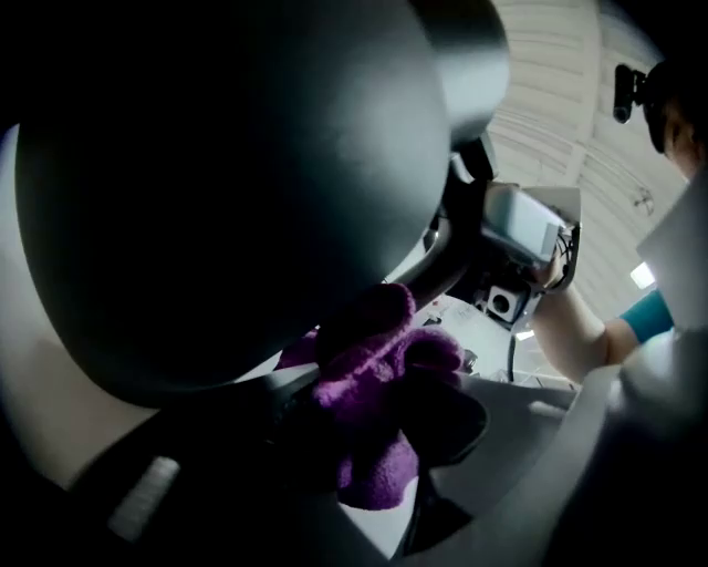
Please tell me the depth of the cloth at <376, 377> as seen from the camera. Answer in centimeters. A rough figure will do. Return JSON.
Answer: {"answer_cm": 7}
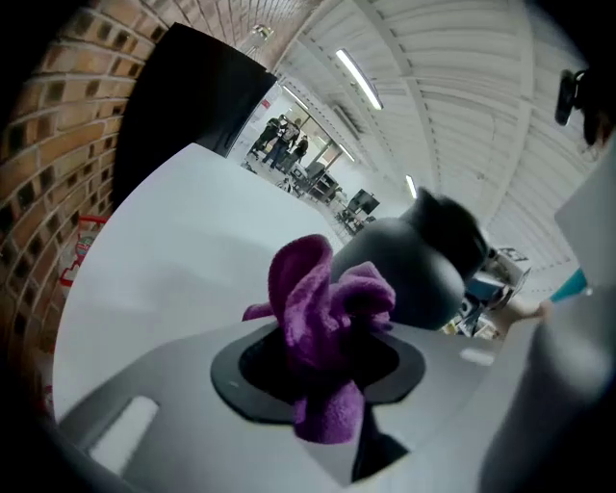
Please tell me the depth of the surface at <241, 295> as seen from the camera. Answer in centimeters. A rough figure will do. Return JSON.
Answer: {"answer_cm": 15}
